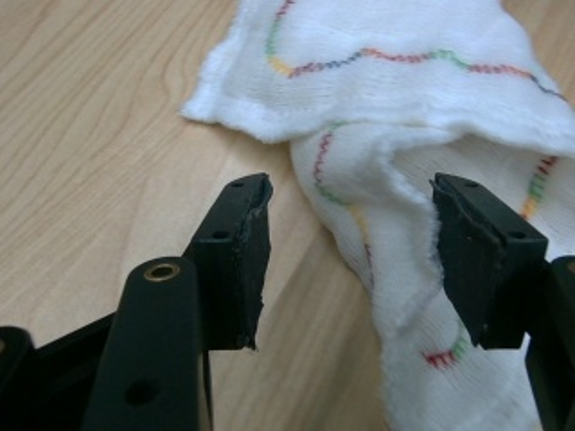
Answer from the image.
Q: distance between the spot at (421, 313) and the cloth at (392, 81)? Use a full sentence. Answer: Going straight from the spot at (421, 313) to the cloth at (392, 81) covers 6.5 cm.
Please tell me the depth of the cloth at (392, 81) as seen from the camera. Use a full sentence. Answer: Looking through the camera, the cloth at (392, 81) is about 11.0 cm away.
From where this photo was taken, how far away is the spot at (405, 272)? Use a full sentence. Answer: The spot at (405, 272) sits 9.8 cm from the camera.
what depth is the spot at (345, 282) at
Use a full sentence. Answer: The spot at (345, 282) sits 12.0 cm from the camera.
Tell me by how much the spot at (45, 200) is farther from the camera than the spot at (383, 211). Use a full sentence. Answer: The difference in camera distance, the spot at (45, 200) minus the spot at (383, 211), is 3.7 cm.
From the camera, how far is the spot at (466, 189)? Use a full sentence. Answer: The depth of the spot at (466, 189) is 8.8 cm.
Say the depth of the spot at (259, 374). Use a full sentence. Answer: Along the camera's viewing axis, the spot at (259, 374) is 11.1 cm out.
